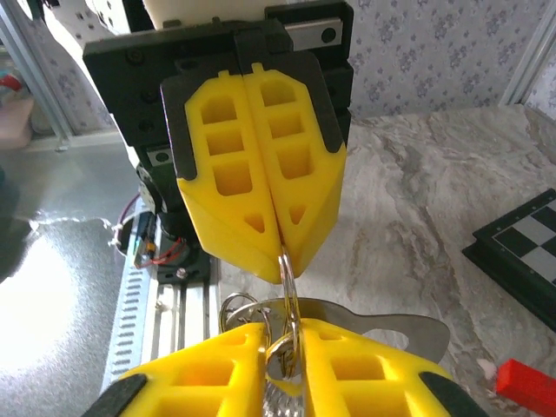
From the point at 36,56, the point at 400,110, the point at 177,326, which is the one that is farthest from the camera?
the point at 400,110

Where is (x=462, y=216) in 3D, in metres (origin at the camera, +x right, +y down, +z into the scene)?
(0.289, 0.012, 0.531)

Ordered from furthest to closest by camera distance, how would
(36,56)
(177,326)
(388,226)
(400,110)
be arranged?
(400,110) > (36,56) > (388,226) > (177,326)

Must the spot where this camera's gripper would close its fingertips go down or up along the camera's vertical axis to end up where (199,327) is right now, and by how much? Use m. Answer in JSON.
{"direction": "down", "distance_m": 0.109}

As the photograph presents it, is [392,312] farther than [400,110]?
No

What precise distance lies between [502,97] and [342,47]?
886mm

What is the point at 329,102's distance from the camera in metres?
0.107

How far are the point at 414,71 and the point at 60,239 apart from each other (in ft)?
2.475

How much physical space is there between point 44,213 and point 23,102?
364 mm

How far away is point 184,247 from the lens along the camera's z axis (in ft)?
1.582

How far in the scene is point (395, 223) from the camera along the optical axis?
523 mm

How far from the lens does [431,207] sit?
0.546 metres

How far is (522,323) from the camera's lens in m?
0.407

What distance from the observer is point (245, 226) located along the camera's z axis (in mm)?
93

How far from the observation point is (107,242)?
0.504m

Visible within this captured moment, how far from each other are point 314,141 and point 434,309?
39.8cm

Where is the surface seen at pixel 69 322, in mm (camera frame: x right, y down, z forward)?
(-261, 141, 417)

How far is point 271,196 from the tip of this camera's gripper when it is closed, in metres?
0.039

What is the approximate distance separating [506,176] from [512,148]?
101mm

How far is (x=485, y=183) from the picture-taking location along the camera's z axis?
58.4 centimetres

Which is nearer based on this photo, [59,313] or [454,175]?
[59,313]

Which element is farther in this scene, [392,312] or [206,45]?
[392,312]

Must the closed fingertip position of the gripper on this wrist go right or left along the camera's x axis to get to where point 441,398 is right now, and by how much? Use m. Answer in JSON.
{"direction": "right", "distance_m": 0.026}

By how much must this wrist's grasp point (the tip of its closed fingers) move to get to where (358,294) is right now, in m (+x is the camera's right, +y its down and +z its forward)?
(0.101, 0.076, 0.345)

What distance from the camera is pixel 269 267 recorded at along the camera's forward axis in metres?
0.095

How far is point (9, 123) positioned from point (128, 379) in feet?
2.750

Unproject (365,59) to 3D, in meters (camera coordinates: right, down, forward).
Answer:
(0.179, -0.311, 0.702)
